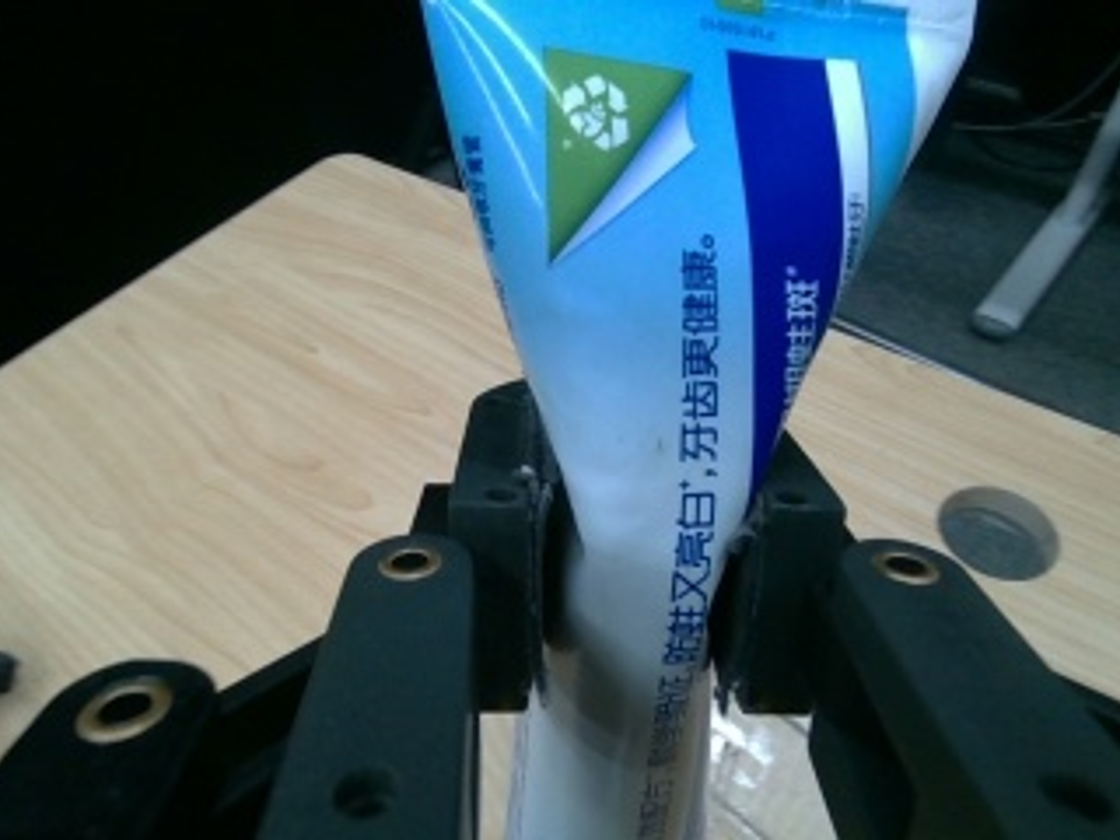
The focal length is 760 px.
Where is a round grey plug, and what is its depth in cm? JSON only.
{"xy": [999, 533], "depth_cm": 34.4}
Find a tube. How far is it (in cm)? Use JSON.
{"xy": [670, 348], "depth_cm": 7.3}
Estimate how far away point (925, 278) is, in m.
1.361
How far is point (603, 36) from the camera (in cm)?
6.6
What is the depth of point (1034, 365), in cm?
120.1
